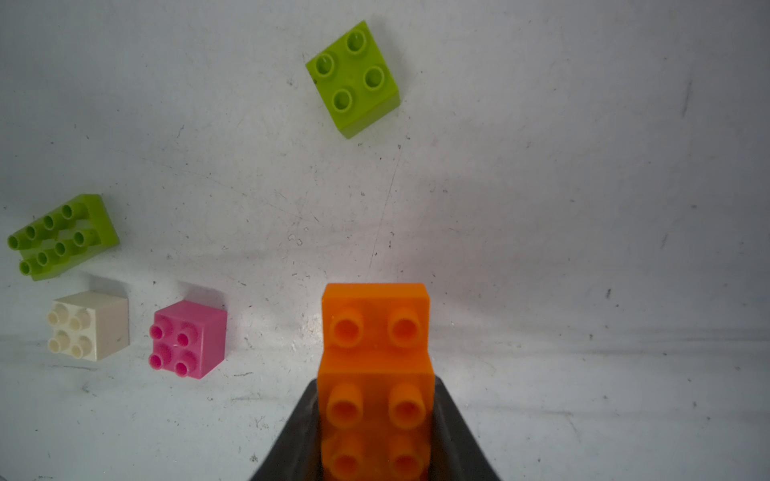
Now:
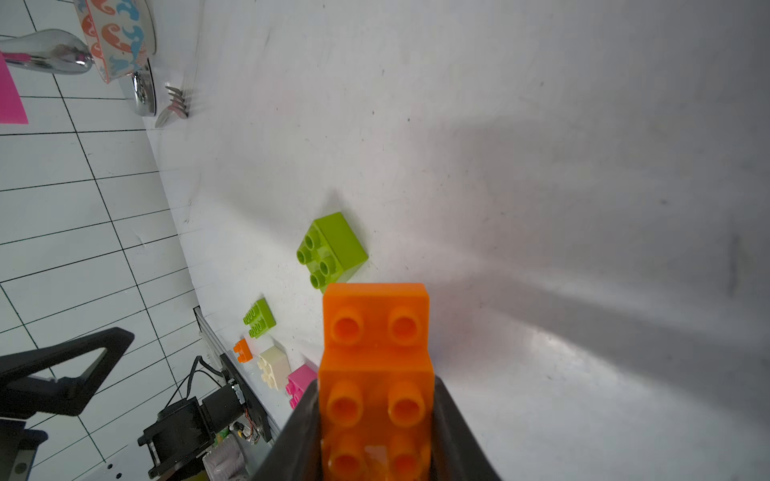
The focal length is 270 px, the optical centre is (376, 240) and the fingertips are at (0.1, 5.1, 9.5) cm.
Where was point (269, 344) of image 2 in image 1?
[76, 289]
